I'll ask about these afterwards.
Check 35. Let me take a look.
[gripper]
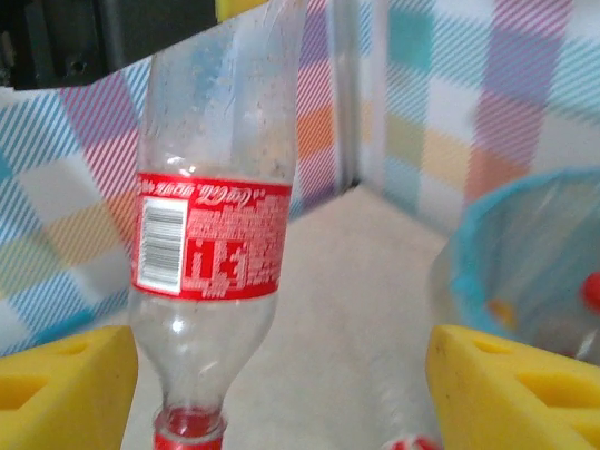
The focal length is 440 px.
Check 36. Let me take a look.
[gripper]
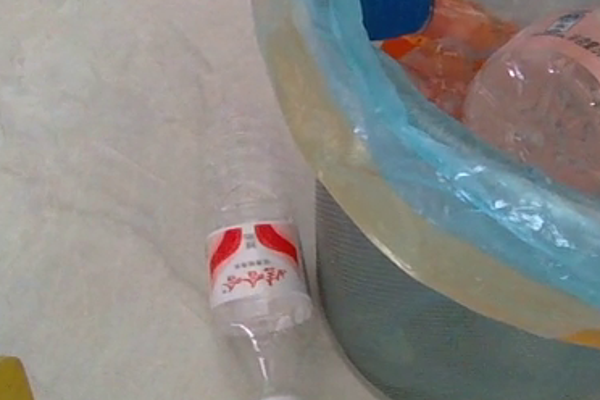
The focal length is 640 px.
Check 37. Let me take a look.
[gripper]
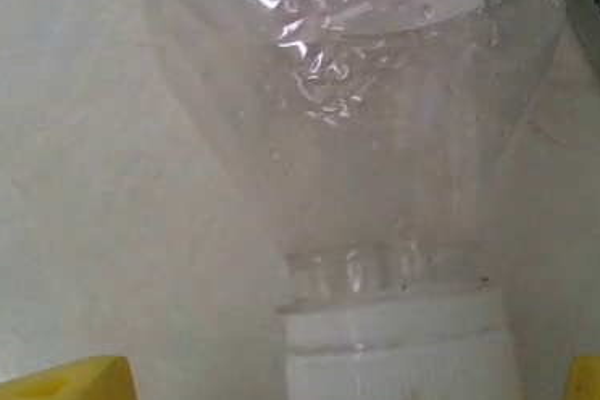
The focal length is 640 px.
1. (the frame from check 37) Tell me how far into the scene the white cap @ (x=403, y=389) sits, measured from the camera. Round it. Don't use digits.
eight centimetres
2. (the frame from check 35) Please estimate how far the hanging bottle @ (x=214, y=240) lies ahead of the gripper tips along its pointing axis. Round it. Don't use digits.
six centimetres
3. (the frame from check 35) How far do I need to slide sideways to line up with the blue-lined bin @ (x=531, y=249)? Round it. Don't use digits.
right by twenty-three centimetres
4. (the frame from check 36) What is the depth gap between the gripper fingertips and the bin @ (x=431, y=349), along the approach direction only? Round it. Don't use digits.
fifteen centimetres
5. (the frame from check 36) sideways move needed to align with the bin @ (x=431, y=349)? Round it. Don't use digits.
right by four centimetres
